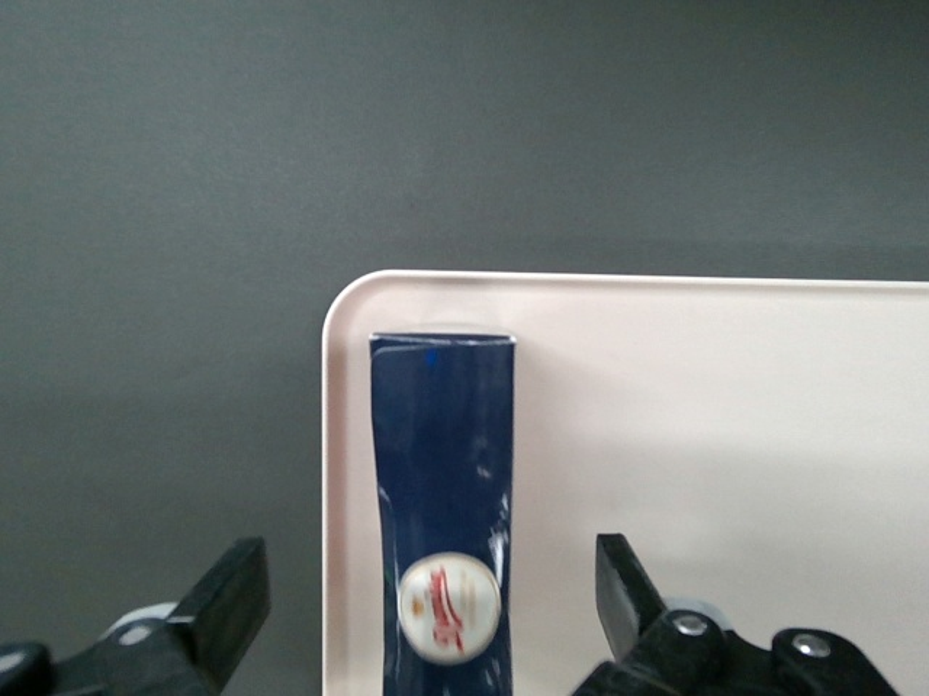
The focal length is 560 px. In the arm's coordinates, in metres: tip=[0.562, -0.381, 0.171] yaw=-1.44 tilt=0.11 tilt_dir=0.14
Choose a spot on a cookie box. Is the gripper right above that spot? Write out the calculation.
Cookie box: at (443, 450)
Spot straight below the gripper: (436, 485)
Gap right in the image ≈ 0.003 m
Gap up in the image ≈ 0.013 m
Image right, in the arm's axes = (cos(yaw), sin(yaw)) = (cos(-1.44), sin(-1.44)) = (0.130, -0.991)
Image up, in the arm's axes = (-sin(yaw), cos(yaw)) = (0.991, 0.130)
Move = gap right * image right + gap up * image up = 0.003 * (0.130, -0.991) + 0.013 * (0.991, 0.130) = (0.013, -0.001) m
New position = tip + move = (0.562, -0.381) + (0.013, -0.001) = (0.575, -0.382) m
Distance to move = sqrt(0.013^2 + (-0.001)^2) = 0.013 m
Lined up (within 0.02 m)? 0.013 < 0.02, so yes
